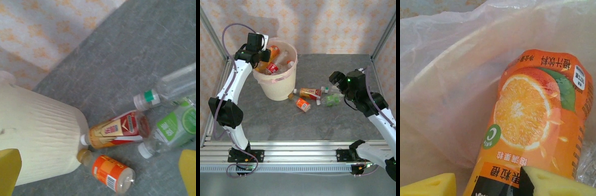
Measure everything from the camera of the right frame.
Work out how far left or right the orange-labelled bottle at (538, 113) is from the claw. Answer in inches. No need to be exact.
1 inch to the right.
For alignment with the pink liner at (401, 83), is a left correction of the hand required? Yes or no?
Yes
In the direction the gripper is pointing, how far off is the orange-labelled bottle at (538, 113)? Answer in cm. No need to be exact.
Looks like 3 centimeters.
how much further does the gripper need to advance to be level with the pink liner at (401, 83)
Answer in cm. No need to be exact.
It's 2 centimeters.
